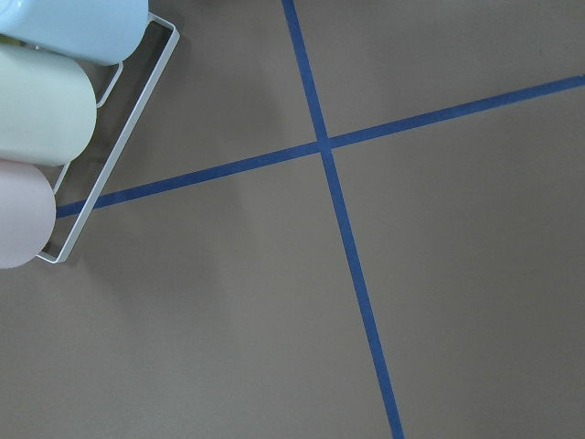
If I'm looking through this camera, how far away is the surface at column 254, row 270? Tell me briefly.
Answer:
Around 14.7 inches.
Estimate how far from the lens the surface at column 477, row 126 is. Tell me briefly.
Answer:
It's about 14.7 inches away.
Okay, how far behind the surface at column 90, row 119 does the surface at column 544, row 81 sit? Tell me briefly.
Answer:
Just about 3.6 inches.
Range to the surface at column 532, row 285? Tell me briefly.
Answer:
Close to 14.6 inches.
Roughly how far is the surface at column 254, row 270 from the surface at column 278, row 22 in the actual scene? Tell me briefly.
Answer:
Approximately 8.6 inches.
Estimate the camera's range to the surface at column 97, row 233. Tell me briefly.
Answer:
Roughly 14.7 inches.
What is the direct line distance between the surface at column 532, row 285 and the surface at column 97, row 233? Tell me briefly.
Answer:
Approximately 15.1 inches.
Could you work out the distance between the surface at column 544, row 81 and the surface at column 477, row 126? Tell me briefly.
Answer:
Straight line: 2.8 inches.
